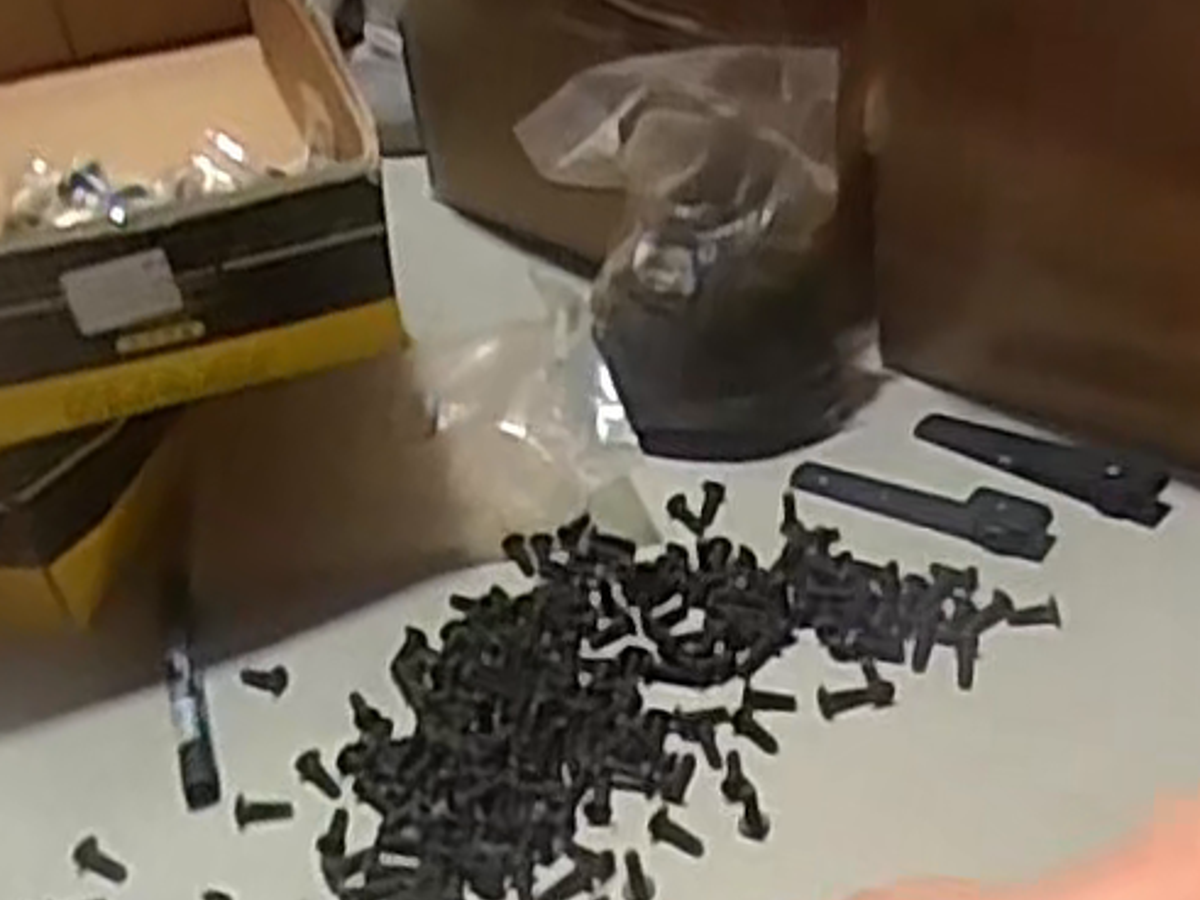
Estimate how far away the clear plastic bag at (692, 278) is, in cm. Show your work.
Edge pixels: (702, 46), (702, 462)
Actual span: about 20.0 cm
Span in pixels = 462 - 46 = 416 px
Focal length: about 1640 px
Distance = focal length * actual span / span in pixels = 1640 * 20.0 / 416 = 78.8 cm
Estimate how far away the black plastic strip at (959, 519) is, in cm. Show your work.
Edge pixels: (805, 462), (1055, 543)
Actual span: about 11.9 cm
Span in pixels = sqrt((1055 - 805)^2 + (543 - 462)^2) = 263 px
Distance = focal length * actual span / span in pixels = 1640 * 11.9 / 263 = 74.2 cm
